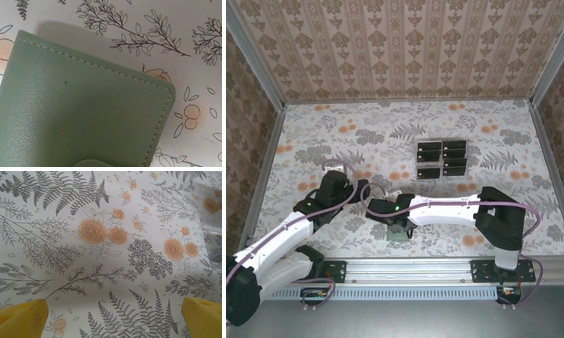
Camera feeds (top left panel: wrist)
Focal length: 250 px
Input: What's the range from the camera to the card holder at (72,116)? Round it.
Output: 10 cm
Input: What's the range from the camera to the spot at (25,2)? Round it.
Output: 12 cm
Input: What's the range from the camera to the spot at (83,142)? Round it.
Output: 11 cm
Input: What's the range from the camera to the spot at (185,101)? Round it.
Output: 13 cm
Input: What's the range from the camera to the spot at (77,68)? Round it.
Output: 10 cm
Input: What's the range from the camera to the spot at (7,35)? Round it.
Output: 12 cm
